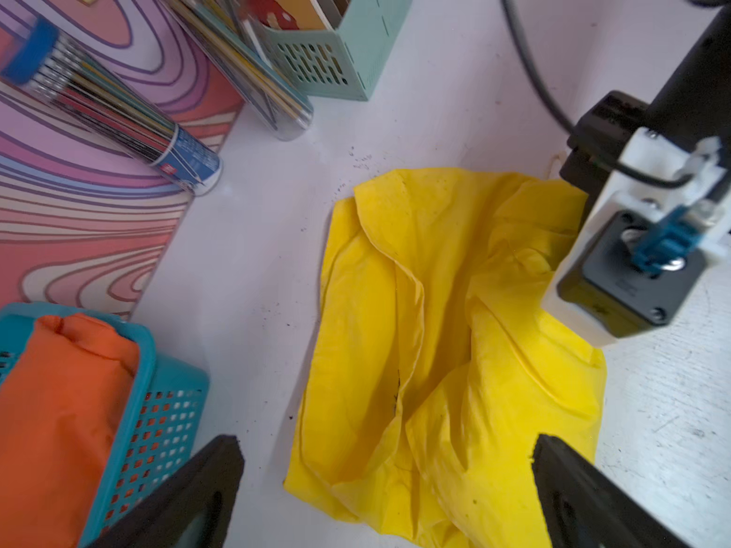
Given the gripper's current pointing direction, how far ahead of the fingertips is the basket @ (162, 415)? 14.5 cm
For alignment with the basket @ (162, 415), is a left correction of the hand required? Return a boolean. true
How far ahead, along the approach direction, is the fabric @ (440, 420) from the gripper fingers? 9.3 cm
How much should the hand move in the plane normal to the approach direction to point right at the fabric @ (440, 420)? 4.0 cm to the right, 9.7 cm down
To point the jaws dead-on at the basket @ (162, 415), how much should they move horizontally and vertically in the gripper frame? 20.6 cm to the left, 15.2 cm down
